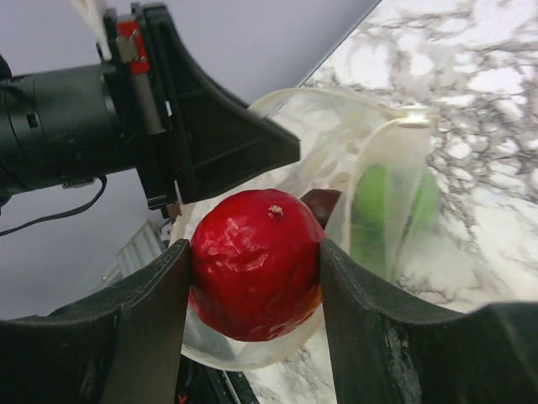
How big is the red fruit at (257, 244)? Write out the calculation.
Physical span ≈ 6.2 cm
Edges: (254, 341), (259, 191)
Span in pixels = √((259 − 254)² + (341 − 191)²) = 150 px
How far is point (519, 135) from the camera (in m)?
0.342
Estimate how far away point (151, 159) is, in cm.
16.6
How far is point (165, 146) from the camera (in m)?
0.176
